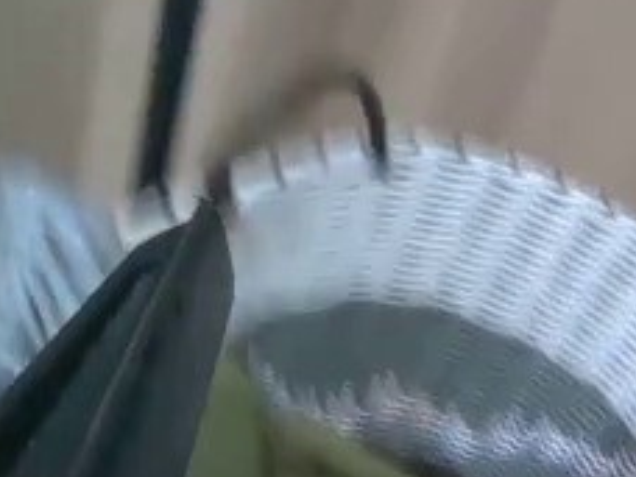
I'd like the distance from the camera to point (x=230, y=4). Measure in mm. 776 millimeters
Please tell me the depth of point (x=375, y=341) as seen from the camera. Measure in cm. 74.1 centimeters
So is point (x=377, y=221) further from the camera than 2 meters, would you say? no
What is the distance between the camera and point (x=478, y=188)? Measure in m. 0.676 meters
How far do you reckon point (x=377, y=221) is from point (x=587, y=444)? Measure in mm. 250 millimeters
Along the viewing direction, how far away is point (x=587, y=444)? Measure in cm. 71.5 centimeters
